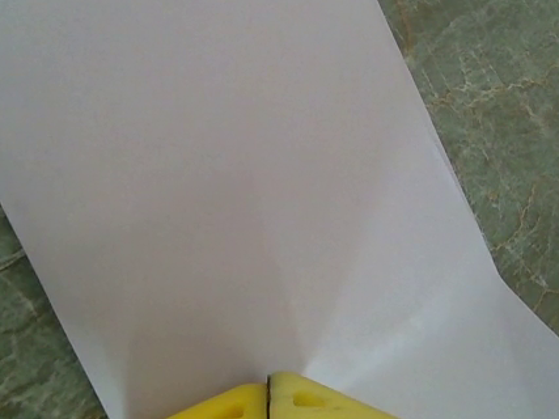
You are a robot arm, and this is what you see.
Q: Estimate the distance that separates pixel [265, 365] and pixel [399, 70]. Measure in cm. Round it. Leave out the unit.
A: 8
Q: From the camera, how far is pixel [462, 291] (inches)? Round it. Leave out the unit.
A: 5
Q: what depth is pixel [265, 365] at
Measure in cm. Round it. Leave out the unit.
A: 10
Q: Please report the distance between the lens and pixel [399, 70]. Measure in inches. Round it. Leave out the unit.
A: 5
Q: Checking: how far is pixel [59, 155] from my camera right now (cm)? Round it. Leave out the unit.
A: 8
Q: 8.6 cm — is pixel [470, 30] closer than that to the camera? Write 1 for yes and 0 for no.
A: 0
